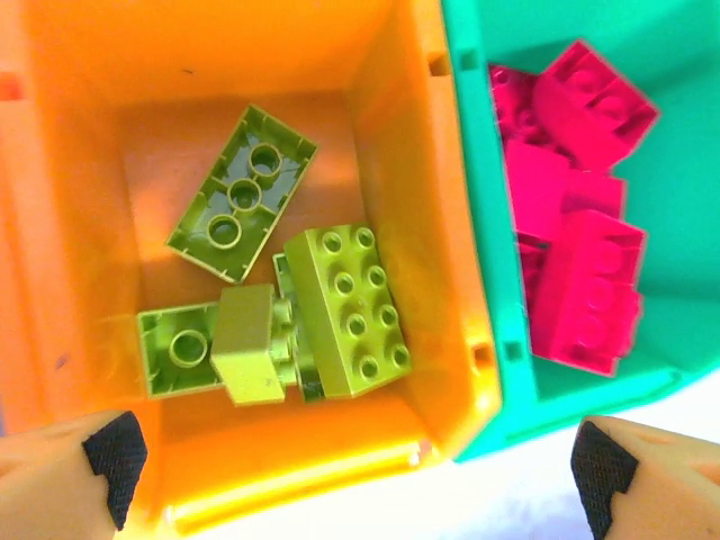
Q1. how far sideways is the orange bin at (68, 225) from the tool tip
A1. left: 7.4 cm

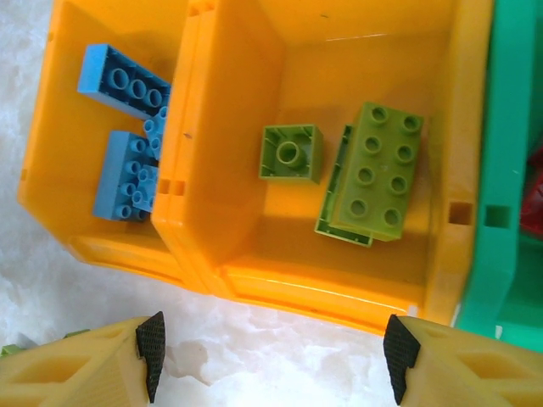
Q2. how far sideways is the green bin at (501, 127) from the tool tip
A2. right: 7.1 cm

